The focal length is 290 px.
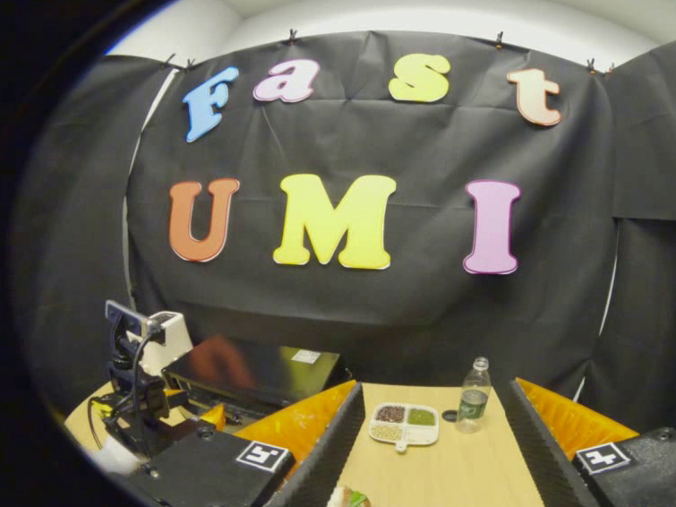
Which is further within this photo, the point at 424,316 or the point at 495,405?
the point at 424,316

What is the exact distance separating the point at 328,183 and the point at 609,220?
0.858 metres

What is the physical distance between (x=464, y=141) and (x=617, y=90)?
652 millimetres

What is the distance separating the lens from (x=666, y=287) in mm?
332

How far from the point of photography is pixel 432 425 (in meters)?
0.499

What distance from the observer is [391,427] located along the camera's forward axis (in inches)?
20.15

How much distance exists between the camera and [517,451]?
36.2 cm

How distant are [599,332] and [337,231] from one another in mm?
898

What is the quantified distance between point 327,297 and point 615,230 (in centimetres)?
91.3

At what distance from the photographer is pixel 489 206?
689mm

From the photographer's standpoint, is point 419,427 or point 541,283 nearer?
point 419,427

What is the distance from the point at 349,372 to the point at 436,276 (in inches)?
16.68

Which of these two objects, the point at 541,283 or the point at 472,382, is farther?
the point at 541,283

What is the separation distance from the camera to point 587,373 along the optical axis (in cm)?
59.0

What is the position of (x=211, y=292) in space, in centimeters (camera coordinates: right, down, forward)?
(-43.5, 13.2, 89.2)

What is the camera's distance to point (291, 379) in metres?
0.470

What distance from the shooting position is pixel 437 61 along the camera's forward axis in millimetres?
707

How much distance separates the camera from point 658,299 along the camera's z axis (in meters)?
0.354

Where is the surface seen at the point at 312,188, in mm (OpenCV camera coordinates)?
(-84, -212, 825)

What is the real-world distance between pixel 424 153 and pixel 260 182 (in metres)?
0.492

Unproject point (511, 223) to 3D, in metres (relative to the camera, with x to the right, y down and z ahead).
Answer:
(0.461, -0.101, 0.671)
